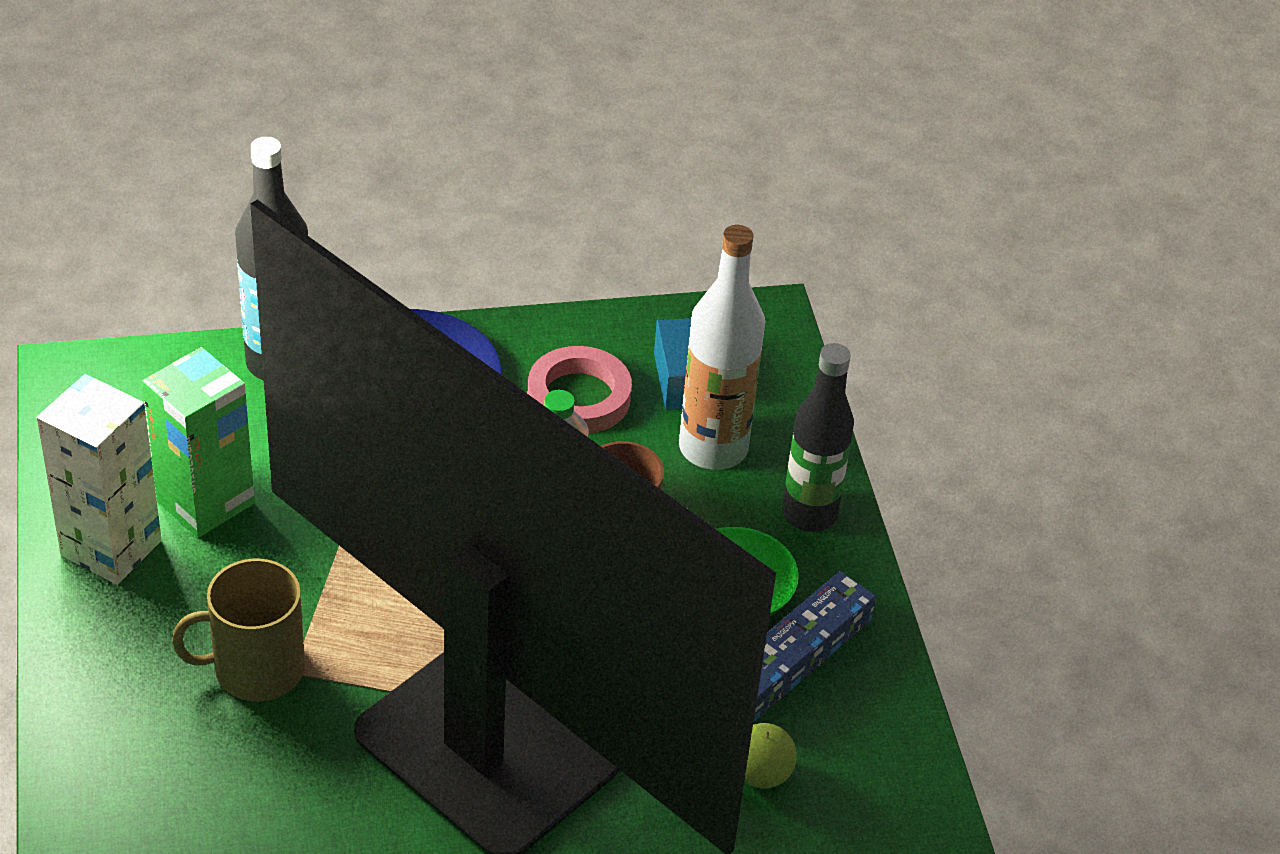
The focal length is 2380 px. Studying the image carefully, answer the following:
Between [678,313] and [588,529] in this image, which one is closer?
[588,529]

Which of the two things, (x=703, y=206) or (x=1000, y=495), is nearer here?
(x=1000, y=495)

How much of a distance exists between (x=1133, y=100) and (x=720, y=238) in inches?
35.47

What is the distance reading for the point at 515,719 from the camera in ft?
7.51

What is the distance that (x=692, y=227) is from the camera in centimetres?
410.5

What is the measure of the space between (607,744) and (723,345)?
1.650 ft

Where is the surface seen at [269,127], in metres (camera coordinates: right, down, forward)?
(-0.659, -0.533, 4.227)

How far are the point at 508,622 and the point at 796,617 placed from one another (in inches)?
14.71

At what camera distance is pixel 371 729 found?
227.1 cm

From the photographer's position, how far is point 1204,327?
4.00 metres

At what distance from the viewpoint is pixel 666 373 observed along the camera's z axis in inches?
101.94

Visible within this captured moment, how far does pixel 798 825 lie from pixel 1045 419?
171.0 centimetres

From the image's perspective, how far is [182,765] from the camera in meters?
2.24

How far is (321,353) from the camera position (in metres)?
2.10

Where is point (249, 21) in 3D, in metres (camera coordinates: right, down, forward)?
(-0.730, -0.758, 4.443)

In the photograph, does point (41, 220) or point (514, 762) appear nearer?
point (514, 762)

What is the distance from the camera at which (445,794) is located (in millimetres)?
2223

